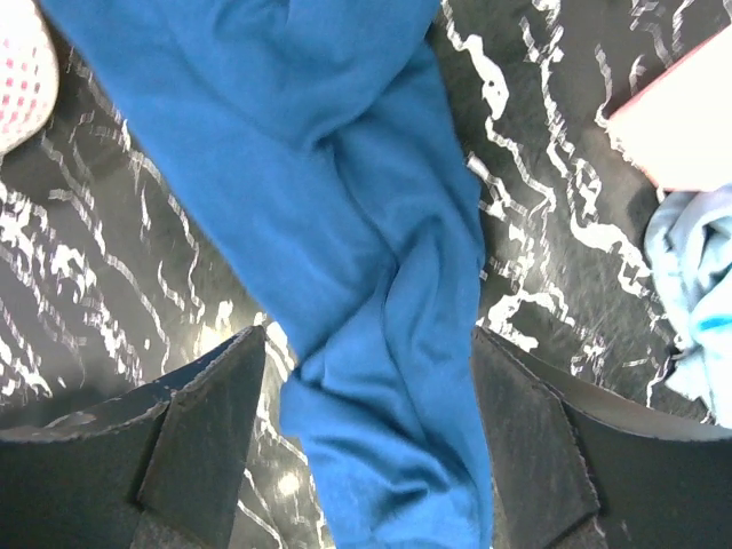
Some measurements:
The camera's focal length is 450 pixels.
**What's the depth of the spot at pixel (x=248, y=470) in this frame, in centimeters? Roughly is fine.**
Roughly 39 cm from the viewpoint.

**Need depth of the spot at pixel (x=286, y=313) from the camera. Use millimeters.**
The spot at pixel (x=286, y=313) sits about 345 mm away.

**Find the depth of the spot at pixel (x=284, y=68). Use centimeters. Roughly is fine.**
That's 28 cm.

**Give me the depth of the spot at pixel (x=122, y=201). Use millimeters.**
About 356 mm.

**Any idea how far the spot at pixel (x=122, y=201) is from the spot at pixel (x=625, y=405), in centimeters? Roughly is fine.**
Roughly 38 cm in a straight line.

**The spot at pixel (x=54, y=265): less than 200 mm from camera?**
no

